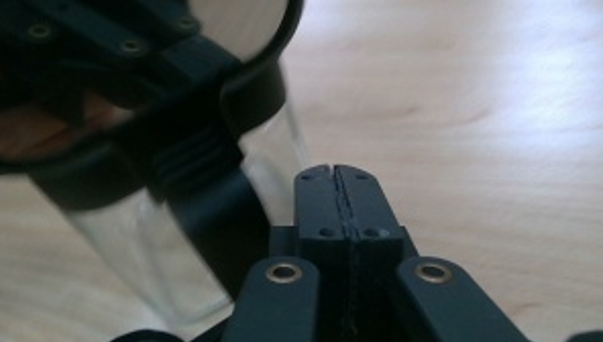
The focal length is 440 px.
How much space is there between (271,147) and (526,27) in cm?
15.8

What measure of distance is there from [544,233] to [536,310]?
0.101 ft

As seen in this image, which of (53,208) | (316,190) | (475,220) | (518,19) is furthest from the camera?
(518,19)

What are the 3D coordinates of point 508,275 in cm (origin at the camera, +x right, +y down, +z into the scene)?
(6.8, 3.5, 14.6)

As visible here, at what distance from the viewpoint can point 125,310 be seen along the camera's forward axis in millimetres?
169

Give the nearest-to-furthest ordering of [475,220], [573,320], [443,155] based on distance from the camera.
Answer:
[573,320], [475,220], [443,155]

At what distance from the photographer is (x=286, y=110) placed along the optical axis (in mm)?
239

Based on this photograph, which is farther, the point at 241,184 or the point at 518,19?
the point at 518,19

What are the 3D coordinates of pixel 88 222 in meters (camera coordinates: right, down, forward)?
(-0.099, 0.024, 0.204)

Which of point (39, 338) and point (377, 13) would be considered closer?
point (39, 338)

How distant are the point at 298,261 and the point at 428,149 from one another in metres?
0.135

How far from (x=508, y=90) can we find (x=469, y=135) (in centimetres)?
3.7

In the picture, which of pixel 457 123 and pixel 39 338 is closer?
pixel 39 338

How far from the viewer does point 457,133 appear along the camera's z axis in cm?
19.9

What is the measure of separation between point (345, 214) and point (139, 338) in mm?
46

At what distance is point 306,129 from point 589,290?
0.137m

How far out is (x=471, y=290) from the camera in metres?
0.068

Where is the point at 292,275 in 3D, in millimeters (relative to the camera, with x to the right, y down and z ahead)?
(-1, 18, 74)

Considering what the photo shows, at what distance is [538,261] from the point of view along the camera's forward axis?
0.147m

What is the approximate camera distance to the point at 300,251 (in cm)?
8.1

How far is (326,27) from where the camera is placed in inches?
11.76

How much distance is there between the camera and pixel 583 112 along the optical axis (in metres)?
0.191

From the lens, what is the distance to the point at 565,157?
17.6cm
